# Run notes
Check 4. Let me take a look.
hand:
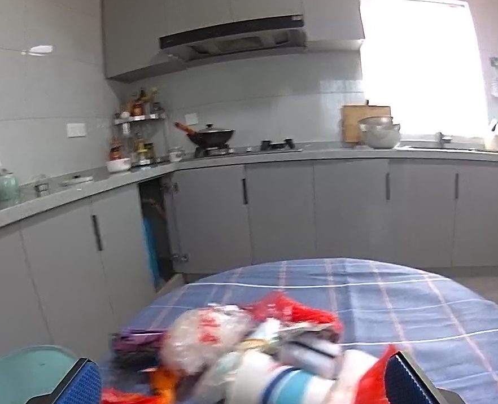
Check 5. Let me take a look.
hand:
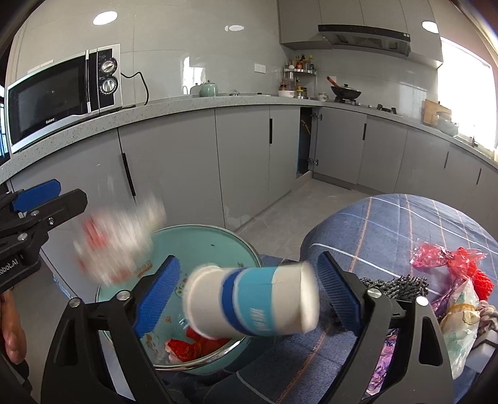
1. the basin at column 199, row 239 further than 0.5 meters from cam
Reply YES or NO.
NO
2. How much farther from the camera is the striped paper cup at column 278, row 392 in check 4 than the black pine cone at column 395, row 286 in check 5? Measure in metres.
0.15 meters
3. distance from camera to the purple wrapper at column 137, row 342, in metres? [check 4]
0.37 meters
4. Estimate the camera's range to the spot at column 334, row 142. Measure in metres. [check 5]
1.57 meters
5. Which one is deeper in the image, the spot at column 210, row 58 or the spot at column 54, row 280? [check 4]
the spot at column 210, row 58
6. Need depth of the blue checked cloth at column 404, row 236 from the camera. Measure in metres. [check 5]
0.22 meters
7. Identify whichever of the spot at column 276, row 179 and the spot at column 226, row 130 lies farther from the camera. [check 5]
the spot at column 276, row 179
